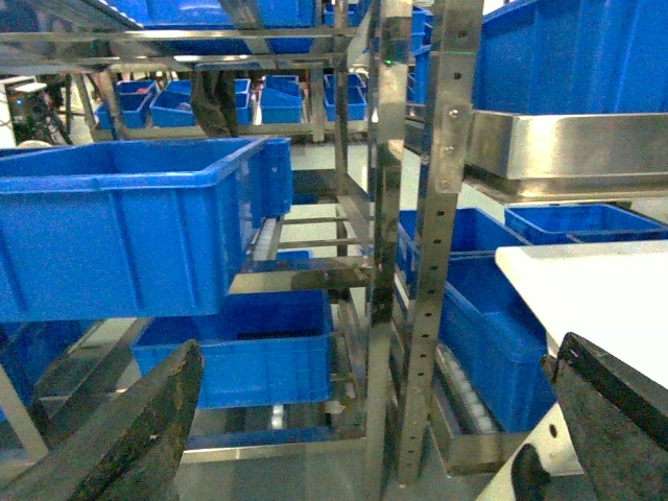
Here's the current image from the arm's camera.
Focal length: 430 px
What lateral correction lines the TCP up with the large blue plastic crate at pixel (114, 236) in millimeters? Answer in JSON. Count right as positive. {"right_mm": -254}
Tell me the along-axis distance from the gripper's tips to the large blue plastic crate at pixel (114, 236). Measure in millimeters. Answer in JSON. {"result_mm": 331}
